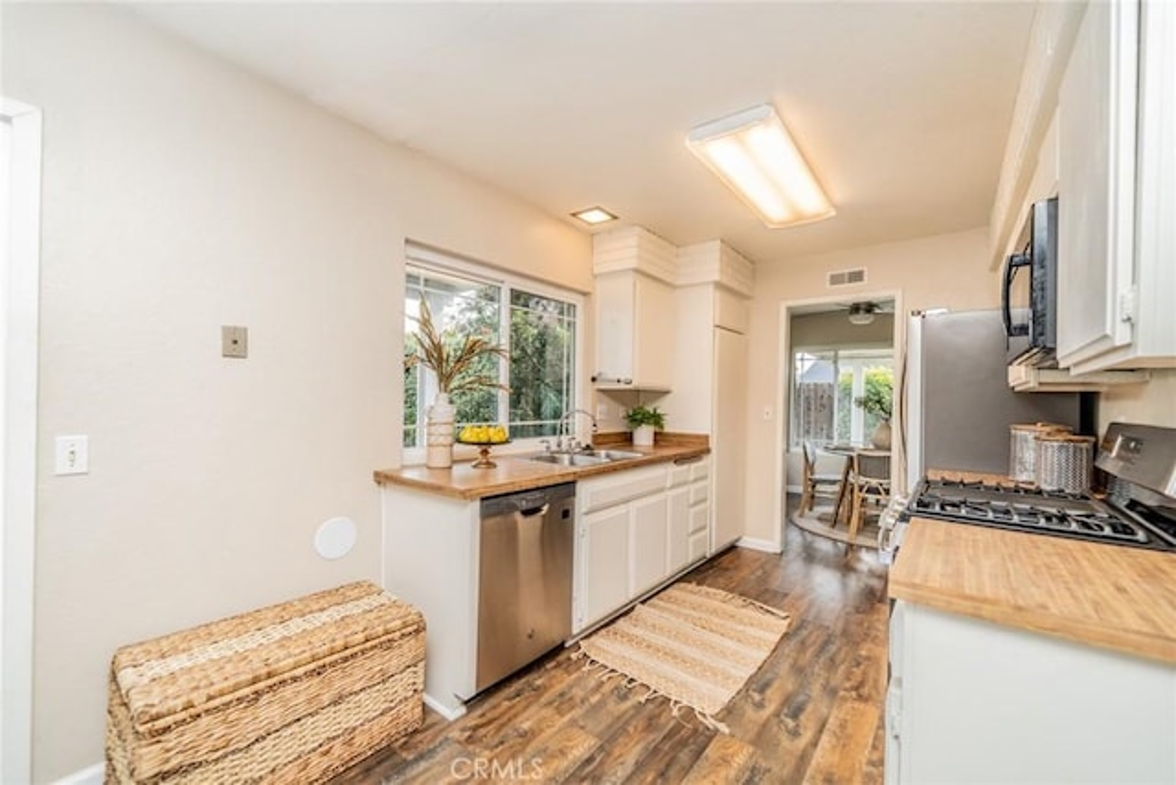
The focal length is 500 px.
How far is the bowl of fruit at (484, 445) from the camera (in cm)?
261.5
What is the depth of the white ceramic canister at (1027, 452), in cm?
209.8
